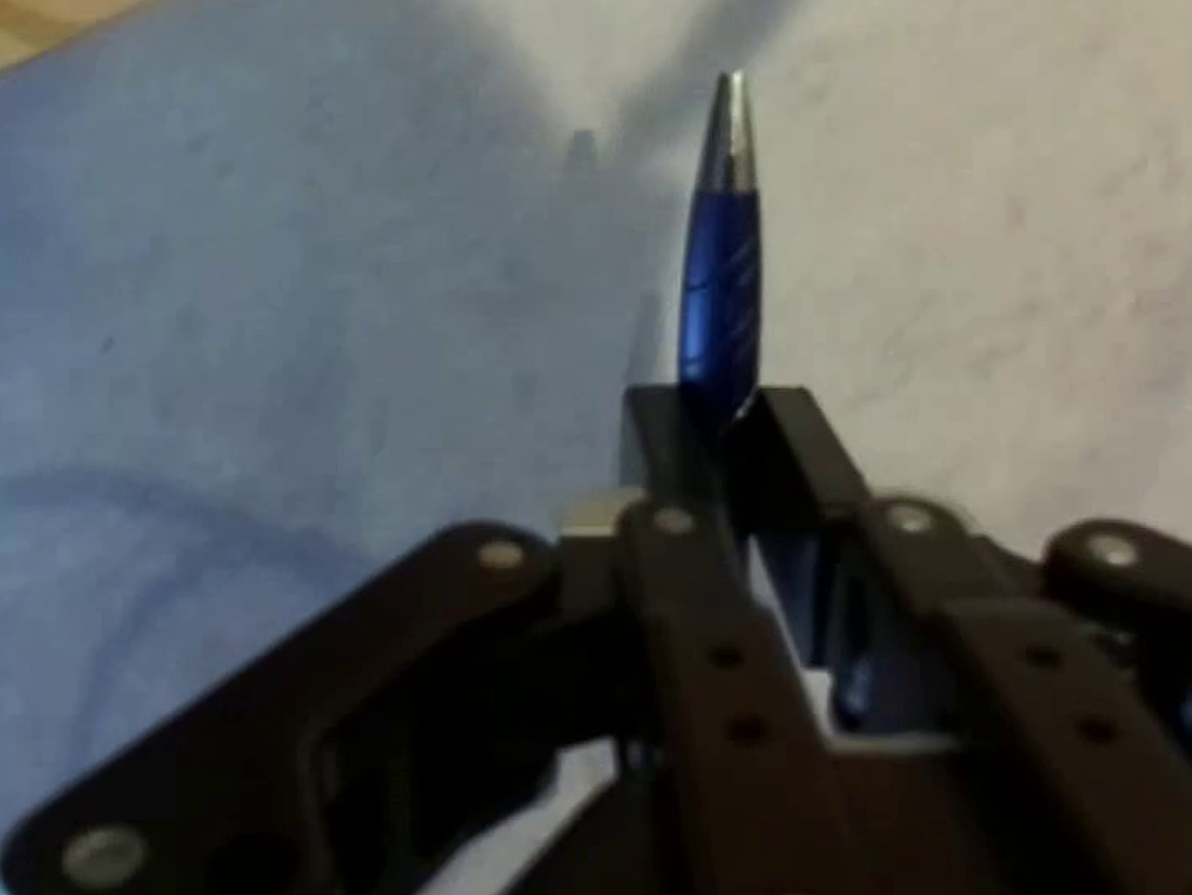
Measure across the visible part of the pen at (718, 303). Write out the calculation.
True size: about 5.1 cm
Edges: (716, 435), (724, 74)
Size in pixels = sqrt((724 - 716)^2 + (435 - 74)^2) = 361 px
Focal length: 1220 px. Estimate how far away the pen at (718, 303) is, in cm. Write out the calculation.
Distance from the camera = focal length * true size / size in pixels = 1220 * 5.1 / 361 = 17.2 cm
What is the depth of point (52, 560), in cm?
26.4
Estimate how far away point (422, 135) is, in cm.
22.5
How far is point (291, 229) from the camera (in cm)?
23.4
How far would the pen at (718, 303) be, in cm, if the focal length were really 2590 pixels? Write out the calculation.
Distance from the camera = focal length * true size / size in pixels = 2590 * 5.1 / 361 = 36.6 cm
